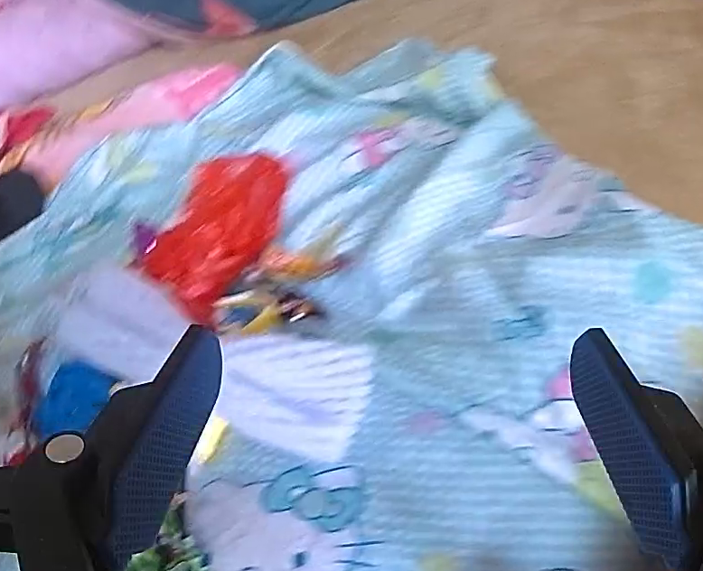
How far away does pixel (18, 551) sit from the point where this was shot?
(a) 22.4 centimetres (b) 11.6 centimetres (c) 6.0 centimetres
c

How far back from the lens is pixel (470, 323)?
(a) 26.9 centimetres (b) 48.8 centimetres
a

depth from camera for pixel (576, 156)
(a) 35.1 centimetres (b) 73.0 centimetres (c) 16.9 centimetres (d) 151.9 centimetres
a

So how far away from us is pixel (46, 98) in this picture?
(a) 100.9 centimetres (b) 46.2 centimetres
a

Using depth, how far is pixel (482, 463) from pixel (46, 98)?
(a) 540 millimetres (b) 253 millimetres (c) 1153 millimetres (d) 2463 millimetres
c

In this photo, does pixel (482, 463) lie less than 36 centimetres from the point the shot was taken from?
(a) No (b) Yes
b

